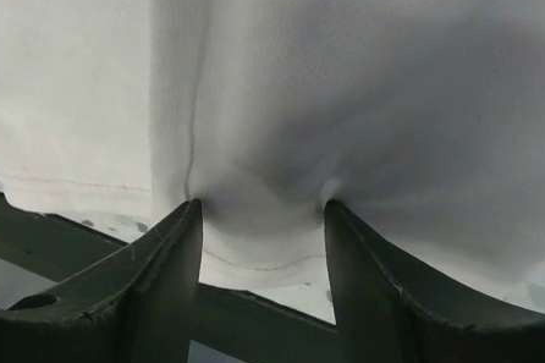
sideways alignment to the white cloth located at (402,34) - right 1.1 inches
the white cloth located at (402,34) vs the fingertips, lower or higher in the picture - higher
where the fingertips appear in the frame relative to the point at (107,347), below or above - above
